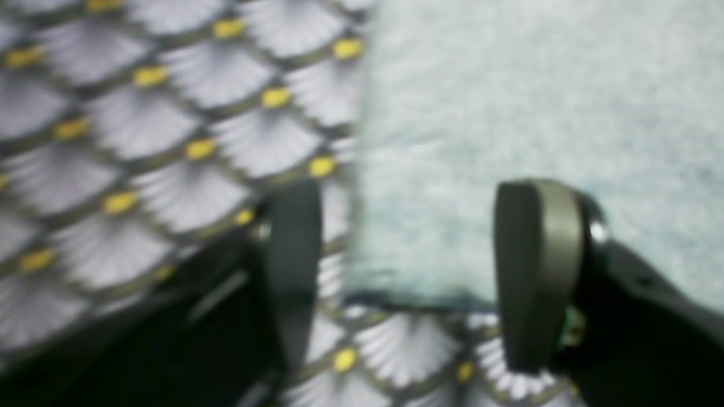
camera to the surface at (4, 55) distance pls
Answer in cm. Depth: 16.1 cm.
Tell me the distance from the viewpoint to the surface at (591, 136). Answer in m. 0.157 m, roughly.
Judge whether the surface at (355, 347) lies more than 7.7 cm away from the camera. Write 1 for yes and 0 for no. 1
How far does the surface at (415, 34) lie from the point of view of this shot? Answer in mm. Somewhere near 163 mm.
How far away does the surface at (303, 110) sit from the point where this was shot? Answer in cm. Around 16.0 cm.
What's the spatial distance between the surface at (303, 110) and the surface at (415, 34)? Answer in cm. Looks like 4.6 cm.
